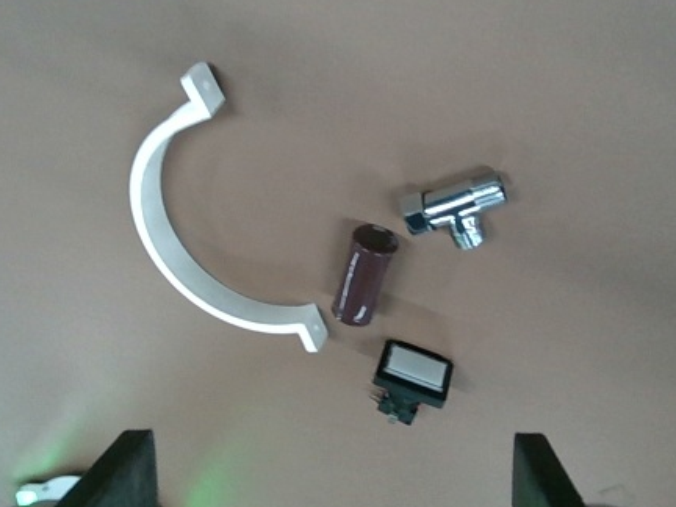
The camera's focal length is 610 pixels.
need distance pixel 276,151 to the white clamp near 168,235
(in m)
They're about 0.106m apart.
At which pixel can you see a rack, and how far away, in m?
I can't see the rack here.
